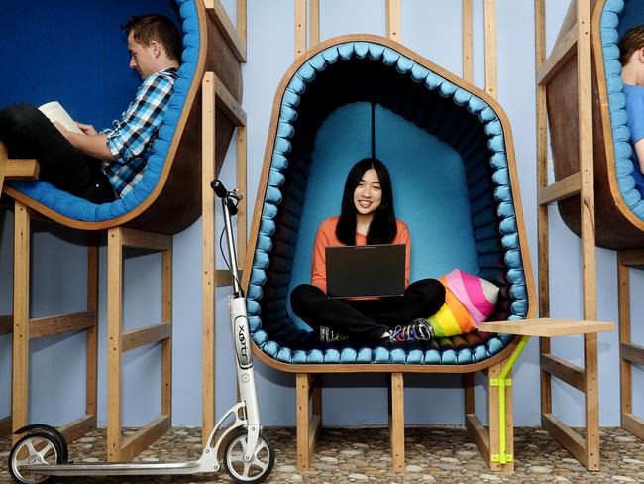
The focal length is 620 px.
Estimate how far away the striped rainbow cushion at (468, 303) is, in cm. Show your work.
Edge pixels: (433, 337), (499, 288)
Physical size ≈ 27.1 cm
Size in the image = √((499 - 433)² + (337 - 288)²) = 82 px
Depth = focal length · physical size / size in the image = 620 · 27.1 / 82 = 204.9 cm
